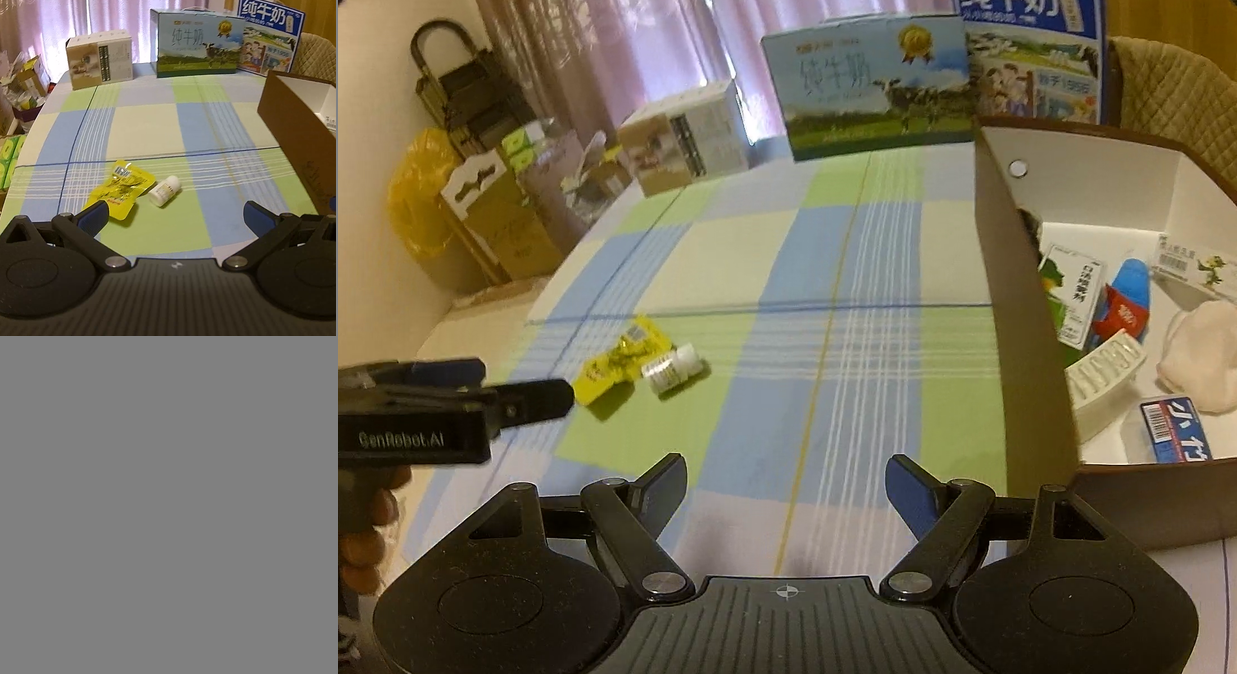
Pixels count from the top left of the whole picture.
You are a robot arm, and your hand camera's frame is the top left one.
Teleop here, how wide is the small white bottle @ (164, 191) so I can set the jaws?
2.8 centimeters.

How long is the small white bottle @ (164, 191)?
5.2 centimeters.

Can you tell me whether the beige box @ (99, 59) or the small white bottle @ (164, 191) is closer to the camera?
The small white bottle.

